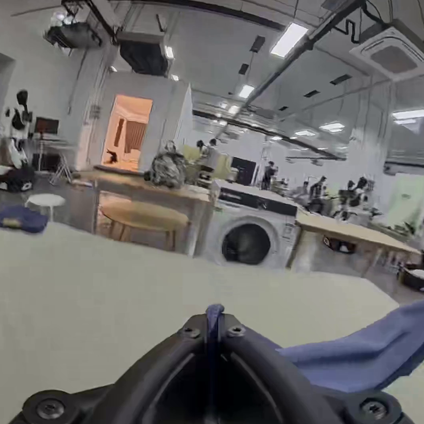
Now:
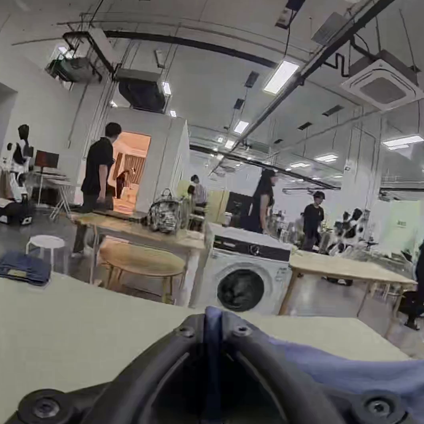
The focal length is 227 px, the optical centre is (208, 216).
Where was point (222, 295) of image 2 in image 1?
[226, 251]
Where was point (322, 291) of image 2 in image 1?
[325, 258]
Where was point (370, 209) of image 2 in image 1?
[374, 180]
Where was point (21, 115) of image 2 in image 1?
[20, 84]
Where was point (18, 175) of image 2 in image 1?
[17, 141]
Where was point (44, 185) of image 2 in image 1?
[45, 151]
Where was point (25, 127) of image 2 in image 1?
[24, 93]
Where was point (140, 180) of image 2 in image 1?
[142, 146]
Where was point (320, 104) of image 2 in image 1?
[328, 72]
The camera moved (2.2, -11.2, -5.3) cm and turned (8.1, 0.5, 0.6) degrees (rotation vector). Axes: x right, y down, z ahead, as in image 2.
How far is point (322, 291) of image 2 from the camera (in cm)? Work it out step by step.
Same point in image 1: (325, 258)
Lens distortion: too large to triangulate
Depth by eye ≈ 355.2 cm
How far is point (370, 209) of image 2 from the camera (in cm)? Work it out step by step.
Same point in image 1: (374, 180)
Lens distortion: too large to triangulate
Depth by eye ≈ 586.0 cm
